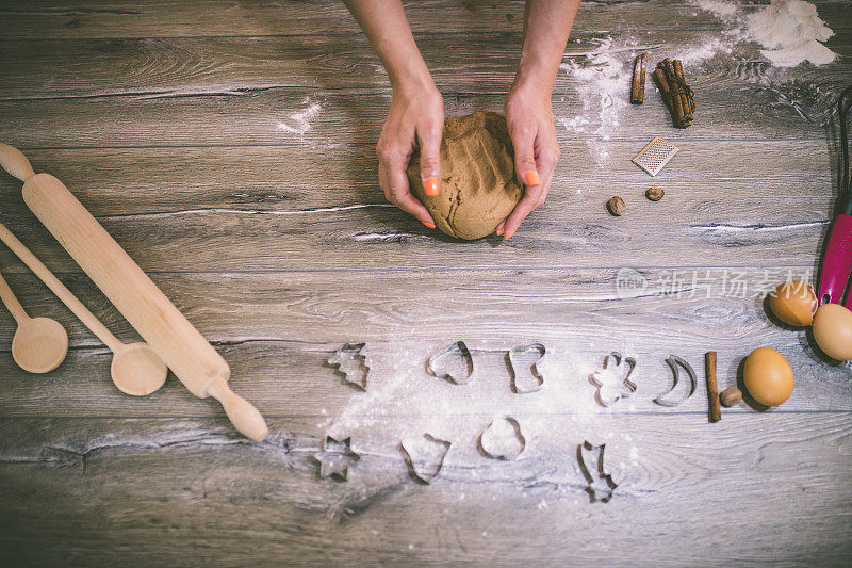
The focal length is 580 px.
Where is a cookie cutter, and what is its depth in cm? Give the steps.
Pixel: (595, 472)
Opposite edges: (585, 441), (605, 502)
Size in pixels = √((605 - 585)² + (502 - 441)²) = 64 px
Physical size ≈ 5.8 cm
Depth = focal length · physical size / size in pixels = 580 · 5.8 / 64 = 52.6 cm
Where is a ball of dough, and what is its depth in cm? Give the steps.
Pixel: (472, 177)
Opposite edges: (459, 238), (485, 113)
Size in pixels = √((485 - 459)² + (238 - 113)²) = 128 px
Physical size ≈ 12.0 cm
Depth = focal length · physical size / size in pixels = 580 · 12.0 / 128 = 54.4 cm
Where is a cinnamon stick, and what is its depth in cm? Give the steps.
Pixel: (713, 387)
Opposite edges: (708, 351), (716, 421)
Size in pixels = √((716 - 708)² + (421 - 351)²) = 70 px
Physical size ≈ 6.7 cm
Depth = focal length · physical size / size in pixels = 580 · 6.7 / 70 = 55.5 cm
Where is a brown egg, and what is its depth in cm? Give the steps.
Pixel: (768, 376)
Opposite edges: (757, 350), (779, 404)
Size in pixels = √((779 - 757)² + (404 - 350)²) = 58 px
Physical size ≈ 5.3 cm
Depth = focal length · physical size / size in pixels = 580 · 5.3 / 58 = 53.0 cm
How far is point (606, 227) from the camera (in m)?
0.622
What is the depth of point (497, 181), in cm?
54.7
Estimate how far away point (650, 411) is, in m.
0.551
